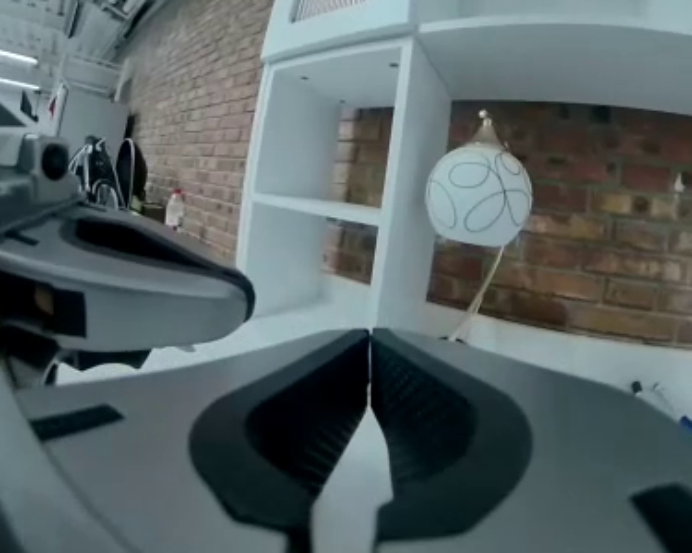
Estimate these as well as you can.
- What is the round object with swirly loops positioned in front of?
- It is in front of a brick wall, beside a white upright panel of the shelving.
- How much distance separates the camera from the white globe lamp at (478, 194), in m?
- Around 0.261 metres.
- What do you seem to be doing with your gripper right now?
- My jaws are together around a pale, pointed object, so I seem to be holding it, though the wider task isn't clear.
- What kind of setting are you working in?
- I'm in an indoor room with exposed brick walls, white shelving and strip lights on the ceiling.
